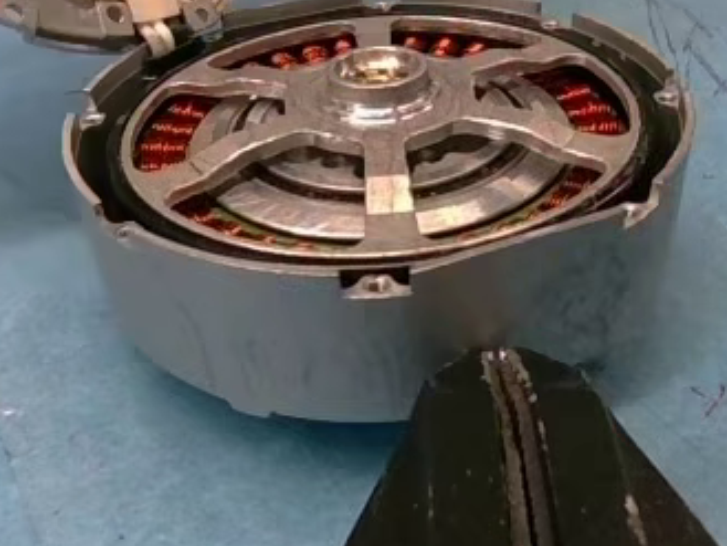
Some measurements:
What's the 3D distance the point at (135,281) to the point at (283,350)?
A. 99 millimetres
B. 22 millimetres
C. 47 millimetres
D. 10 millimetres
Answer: B
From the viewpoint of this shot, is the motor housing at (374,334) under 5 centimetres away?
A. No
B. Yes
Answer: A
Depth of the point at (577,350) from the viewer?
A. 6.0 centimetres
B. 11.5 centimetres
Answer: B
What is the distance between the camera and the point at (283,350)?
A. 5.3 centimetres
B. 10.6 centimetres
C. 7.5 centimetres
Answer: B
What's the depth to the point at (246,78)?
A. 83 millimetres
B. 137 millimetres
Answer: B
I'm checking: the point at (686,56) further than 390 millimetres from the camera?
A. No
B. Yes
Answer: A
